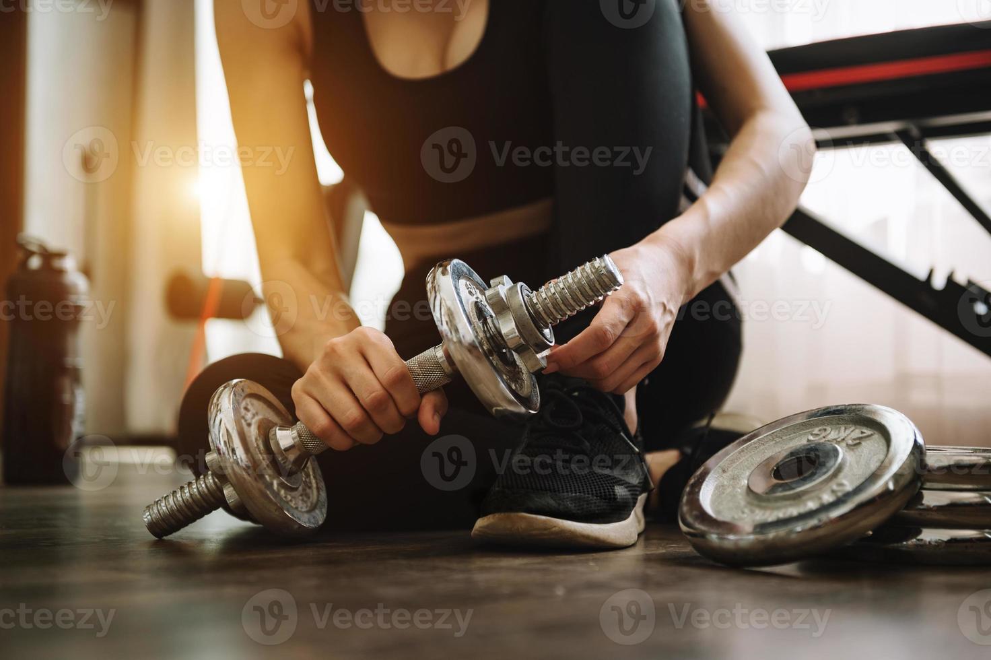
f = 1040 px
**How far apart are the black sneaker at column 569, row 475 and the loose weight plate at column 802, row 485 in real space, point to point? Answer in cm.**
15.8

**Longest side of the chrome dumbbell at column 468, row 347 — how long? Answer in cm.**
33.9

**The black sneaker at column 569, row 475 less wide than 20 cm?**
Yes

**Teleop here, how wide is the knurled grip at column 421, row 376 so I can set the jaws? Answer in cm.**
2.3

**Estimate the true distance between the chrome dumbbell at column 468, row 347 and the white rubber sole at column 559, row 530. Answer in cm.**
15.2

